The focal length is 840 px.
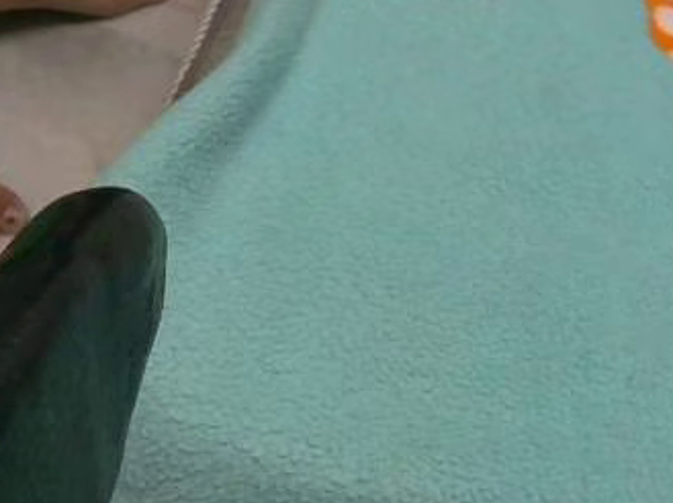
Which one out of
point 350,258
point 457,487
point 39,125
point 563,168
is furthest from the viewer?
point 39,125

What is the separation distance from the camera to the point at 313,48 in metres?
0.276

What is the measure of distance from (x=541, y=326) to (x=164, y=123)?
11.6 centimetres

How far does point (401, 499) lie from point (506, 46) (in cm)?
17.0

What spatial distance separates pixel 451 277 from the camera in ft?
0.748

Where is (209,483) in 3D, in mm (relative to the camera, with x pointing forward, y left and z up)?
(193, 28, -52)

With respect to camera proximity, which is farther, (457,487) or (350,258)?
(350,258)

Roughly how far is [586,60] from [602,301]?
0.108m

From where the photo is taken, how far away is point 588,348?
0.222 m

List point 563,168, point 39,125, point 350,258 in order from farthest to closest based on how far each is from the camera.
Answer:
point 39,125 → point 563,168 → point 350,258

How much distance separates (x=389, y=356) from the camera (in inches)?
8.32

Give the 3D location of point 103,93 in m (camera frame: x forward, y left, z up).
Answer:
(0.833, 0.229, 0.158)

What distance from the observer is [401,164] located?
0.250 meters

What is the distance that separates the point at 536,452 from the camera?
0.665ft

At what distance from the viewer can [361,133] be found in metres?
0.254

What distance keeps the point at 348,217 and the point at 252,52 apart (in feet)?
0.207

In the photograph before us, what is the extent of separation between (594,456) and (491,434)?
0.026 m

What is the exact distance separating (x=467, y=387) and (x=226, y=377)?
0.195ft

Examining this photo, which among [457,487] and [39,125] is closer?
[457,487]

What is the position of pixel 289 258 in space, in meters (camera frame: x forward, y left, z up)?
(0.223, 0.012, -0.002)

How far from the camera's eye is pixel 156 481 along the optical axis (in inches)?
7.69

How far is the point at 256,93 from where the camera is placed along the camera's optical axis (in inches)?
9.91
